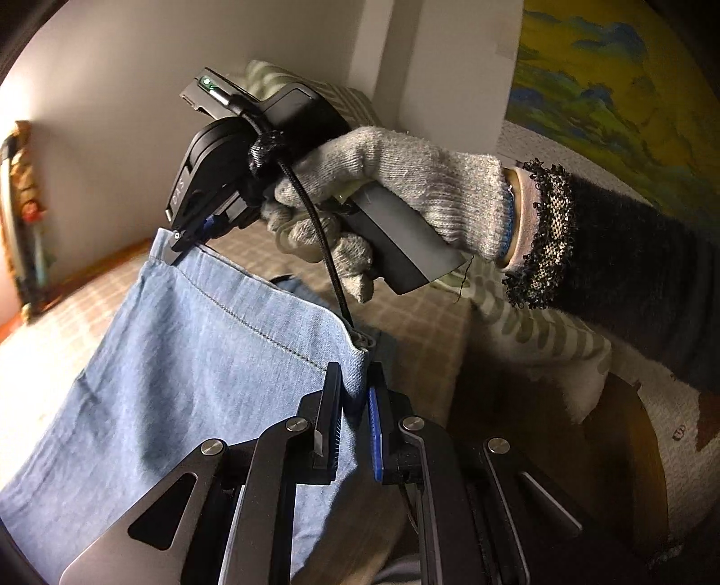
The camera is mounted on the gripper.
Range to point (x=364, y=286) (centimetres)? 13.9 centimetres
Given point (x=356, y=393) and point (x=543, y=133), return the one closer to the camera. point (x=356, y=393)
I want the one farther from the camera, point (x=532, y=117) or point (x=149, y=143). point (x=532, y=117)
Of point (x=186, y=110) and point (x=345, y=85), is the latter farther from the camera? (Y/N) Y
